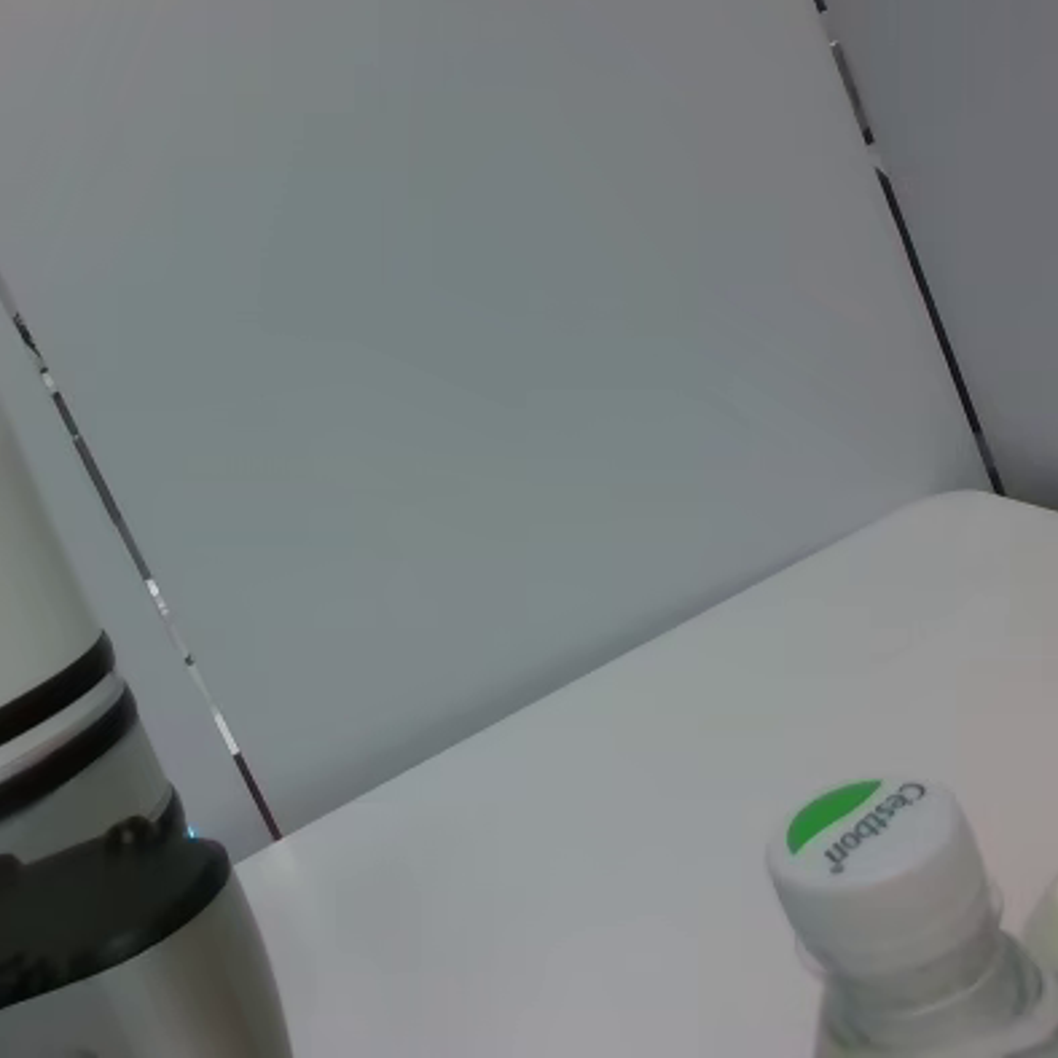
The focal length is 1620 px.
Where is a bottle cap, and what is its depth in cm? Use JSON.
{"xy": [876, 868], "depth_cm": 25.3}
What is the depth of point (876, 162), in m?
0.794
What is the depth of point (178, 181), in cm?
73.5
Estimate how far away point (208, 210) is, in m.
0.739
